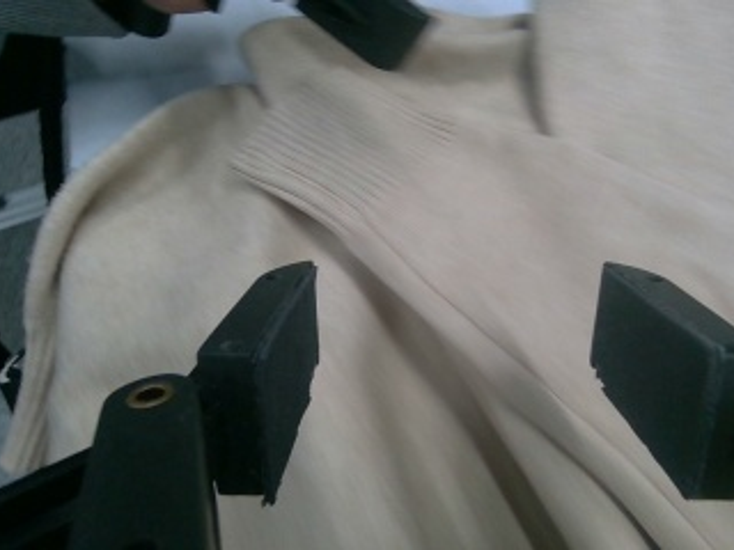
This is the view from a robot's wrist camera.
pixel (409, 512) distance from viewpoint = 5.4 inches
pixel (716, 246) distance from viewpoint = 6.6 inches
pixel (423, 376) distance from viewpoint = 6.1 inches
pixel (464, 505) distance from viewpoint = 5.3 inches
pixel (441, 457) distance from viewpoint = 5.6 inches
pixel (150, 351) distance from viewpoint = 6.7 inches
